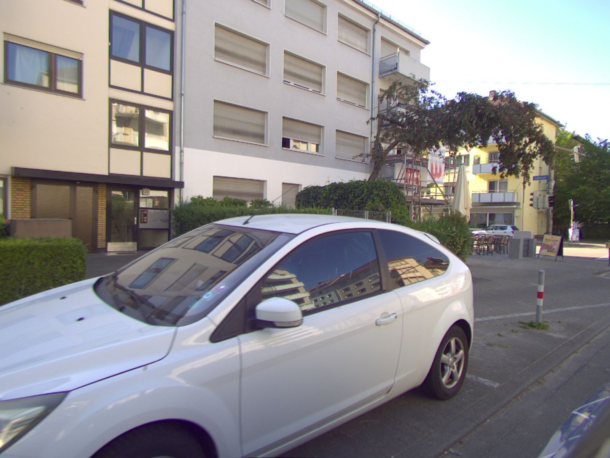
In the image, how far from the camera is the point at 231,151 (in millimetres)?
14816

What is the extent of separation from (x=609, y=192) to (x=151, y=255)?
4315cm

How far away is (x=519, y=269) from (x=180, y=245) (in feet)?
38.5

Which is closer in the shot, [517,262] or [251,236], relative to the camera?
[251,236]

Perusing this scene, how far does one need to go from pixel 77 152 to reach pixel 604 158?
44662 millimetres

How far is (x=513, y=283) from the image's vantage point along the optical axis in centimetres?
928

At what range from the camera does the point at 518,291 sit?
8.44m

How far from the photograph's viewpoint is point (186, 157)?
44.3 feet

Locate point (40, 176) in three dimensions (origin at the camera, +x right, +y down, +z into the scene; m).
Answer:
(-7.17, -1.36, 9.78)

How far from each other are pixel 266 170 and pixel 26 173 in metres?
8.67

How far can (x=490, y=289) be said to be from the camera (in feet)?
27.4

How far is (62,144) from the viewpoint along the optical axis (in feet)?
35.7

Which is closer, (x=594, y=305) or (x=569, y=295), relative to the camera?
(x=594, y=305)

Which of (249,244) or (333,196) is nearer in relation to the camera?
(249,244)

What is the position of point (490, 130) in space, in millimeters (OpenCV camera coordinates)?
(5778, -2960, 12203)

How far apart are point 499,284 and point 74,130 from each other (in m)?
12.4

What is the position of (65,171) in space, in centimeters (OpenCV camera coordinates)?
(-674, -155, 1019)

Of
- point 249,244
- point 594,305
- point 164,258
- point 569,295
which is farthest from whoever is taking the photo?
point 569,295

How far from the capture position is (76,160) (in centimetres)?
1116

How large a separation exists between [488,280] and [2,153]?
43.0 feet

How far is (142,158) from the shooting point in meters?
12.6

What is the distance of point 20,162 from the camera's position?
10.2m

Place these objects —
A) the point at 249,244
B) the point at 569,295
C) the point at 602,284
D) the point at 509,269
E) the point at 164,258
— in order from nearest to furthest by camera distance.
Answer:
the point at 249,244
the point at 164,258
the point at 569,295
the point at 602,284
the point at 509,269
